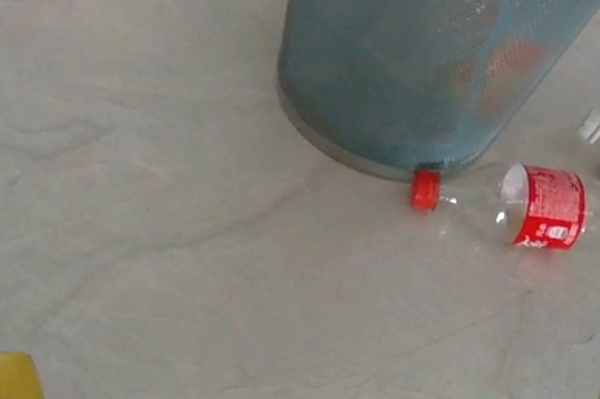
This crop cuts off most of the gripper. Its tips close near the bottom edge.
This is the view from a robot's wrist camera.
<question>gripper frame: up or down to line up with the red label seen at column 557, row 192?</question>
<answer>down</answer>
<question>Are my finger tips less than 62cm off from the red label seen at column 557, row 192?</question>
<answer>yes</answer>
